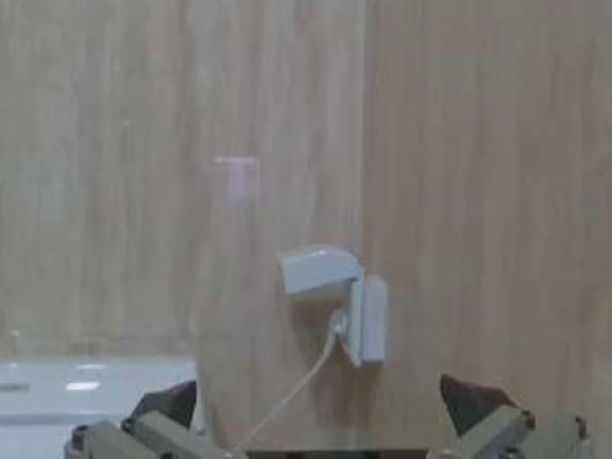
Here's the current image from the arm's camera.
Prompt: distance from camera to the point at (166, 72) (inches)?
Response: Close to 31 inches.

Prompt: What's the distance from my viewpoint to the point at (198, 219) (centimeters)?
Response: About 79 centimeters from the camera.

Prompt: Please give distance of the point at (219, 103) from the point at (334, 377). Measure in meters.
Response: Estimated: 0.38 meters.

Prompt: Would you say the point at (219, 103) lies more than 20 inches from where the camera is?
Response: yes

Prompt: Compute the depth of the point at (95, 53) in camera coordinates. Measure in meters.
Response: Depth: 0.77 meters.

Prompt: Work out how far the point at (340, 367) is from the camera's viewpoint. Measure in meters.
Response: 0.84 meters, roughly.

